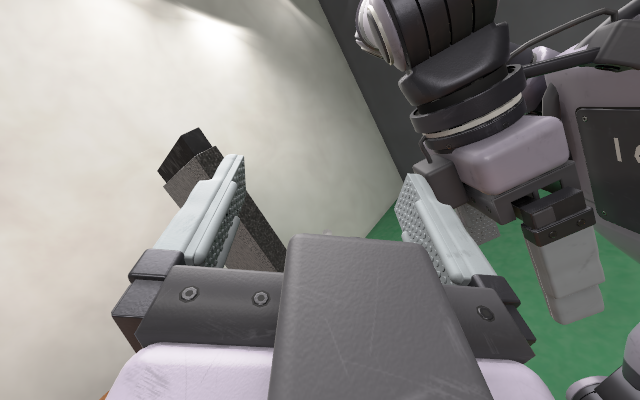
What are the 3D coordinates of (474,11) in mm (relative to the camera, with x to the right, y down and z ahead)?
(83, -102, 140)

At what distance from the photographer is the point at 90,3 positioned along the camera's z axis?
1.346 meters

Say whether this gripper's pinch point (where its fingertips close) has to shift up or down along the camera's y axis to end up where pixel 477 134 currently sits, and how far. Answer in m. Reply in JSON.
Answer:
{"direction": "up", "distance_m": 0.031}

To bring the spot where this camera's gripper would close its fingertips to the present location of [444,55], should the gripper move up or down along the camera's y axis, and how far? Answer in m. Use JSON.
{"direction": "up", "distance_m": 0.078}

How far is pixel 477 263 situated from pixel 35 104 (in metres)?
1.815

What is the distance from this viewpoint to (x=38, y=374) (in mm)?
1127

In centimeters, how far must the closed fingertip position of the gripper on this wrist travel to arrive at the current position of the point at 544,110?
32.4

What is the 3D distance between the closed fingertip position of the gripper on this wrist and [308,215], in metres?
1.929

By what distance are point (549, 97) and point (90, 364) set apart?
1879mm

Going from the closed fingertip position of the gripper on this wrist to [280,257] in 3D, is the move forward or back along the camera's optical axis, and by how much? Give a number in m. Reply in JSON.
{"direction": "forward", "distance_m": 0.691}

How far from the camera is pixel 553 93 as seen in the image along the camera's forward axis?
0.984ft

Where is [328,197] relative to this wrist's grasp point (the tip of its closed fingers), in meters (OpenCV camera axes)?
(0.070, -0.012, 2.067)

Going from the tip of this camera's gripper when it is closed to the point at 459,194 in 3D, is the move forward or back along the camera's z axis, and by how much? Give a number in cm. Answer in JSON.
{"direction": "forward", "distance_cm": 2.8}

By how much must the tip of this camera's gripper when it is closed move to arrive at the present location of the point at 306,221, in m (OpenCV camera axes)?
(-0.111, 0.181, 1.905)

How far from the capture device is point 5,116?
113.2 centimetres

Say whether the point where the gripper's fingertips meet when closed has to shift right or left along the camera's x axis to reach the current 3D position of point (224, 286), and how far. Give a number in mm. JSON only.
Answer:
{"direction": "left", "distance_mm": 28}

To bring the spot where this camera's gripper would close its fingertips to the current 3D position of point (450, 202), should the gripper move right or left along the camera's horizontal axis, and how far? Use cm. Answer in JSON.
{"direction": "right", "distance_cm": 9.2}

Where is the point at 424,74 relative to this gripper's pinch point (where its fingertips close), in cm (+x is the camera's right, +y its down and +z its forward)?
(6.2, -6.8, 0.3)

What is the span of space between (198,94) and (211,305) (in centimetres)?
187.6

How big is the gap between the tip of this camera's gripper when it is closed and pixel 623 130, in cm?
30.4
